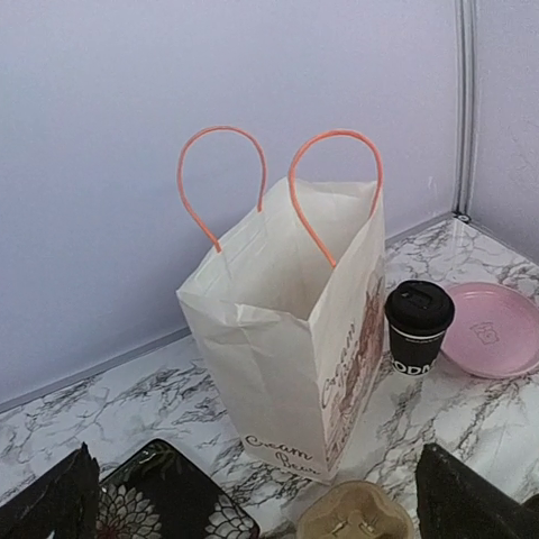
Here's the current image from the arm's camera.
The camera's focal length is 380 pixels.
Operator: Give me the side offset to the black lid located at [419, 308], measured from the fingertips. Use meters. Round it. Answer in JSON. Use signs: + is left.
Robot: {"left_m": -0.20}
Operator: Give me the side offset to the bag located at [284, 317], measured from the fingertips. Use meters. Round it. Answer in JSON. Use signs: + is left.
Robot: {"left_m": -0.02}
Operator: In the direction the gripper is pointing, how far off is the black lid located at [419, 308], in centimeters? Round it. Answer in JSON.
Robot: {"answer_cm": 31}
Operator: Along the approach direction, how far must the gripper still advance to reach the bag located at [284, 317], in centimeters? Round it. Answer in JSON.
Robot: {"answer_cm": 14}
